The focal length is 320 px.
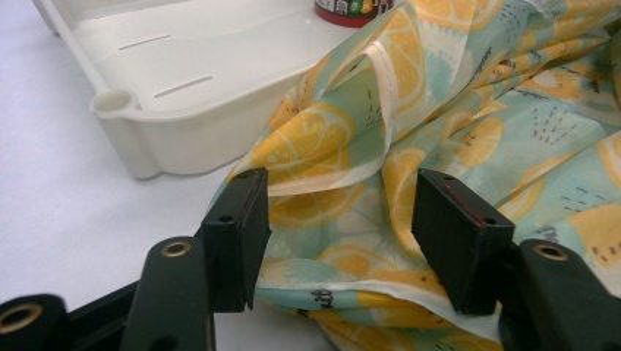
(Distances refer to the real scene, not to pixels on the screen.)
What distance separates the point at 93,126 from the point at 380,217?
0.15 meters

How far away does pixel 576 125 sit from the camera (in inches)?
4.64

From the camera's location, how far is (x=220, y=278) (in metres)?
0.07

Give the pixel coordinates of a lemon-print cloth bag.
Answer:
(440, 110)

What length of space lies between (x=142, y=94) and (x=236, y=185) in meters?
0.13

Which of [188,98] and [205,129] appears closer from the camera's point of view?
[205,129]

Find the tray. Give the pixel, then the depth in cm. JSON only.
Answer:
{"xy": [182, 88], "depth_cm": 18.4}

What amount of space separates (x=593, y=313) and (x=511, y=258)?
0.056 ft

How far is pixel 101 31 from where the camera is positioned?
0.727ft

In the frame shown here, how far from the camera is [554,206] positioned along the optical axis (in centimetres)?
8.5

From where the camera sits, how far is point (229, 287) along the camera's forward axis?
6.7 centimetres

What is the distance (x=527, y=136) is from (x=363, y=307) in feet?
0.34

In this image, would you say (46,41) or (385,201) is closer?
(385,201)

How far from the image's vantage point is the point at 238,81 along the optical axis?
0.630ft

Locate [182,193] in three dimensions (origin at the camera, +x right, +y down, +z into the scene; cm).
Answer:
(-5.5, 0.8, 13.8)

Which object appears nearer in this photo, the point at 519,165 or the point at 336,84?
the point at 336,84

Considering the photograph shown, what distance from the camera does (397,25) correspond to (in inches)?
3.95

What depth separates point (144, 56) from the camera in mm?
204

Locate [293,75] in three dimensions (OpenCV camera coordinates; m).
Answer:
(-0.007, -0.043, 0.136)
